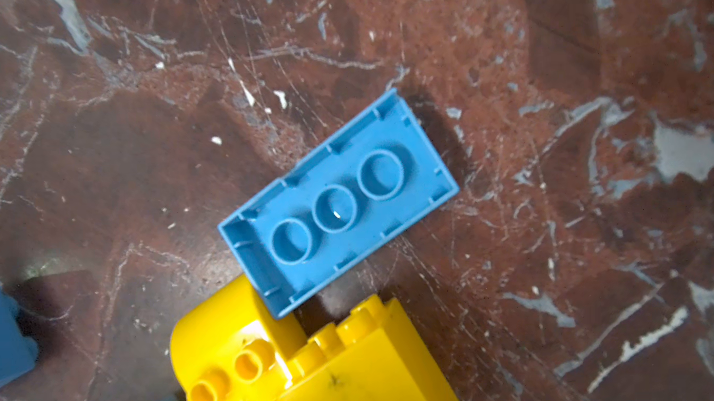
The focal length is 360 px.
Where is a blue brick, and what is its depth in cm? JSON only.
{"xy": [372, 179], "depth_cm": 10.0}
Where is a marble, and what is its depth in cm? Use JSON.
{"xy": [649, 286], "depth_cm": 10.3}
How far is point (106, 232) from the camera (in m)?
0.126
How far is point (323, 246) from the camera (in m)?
0.105
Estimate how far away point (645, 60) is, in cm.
10.0
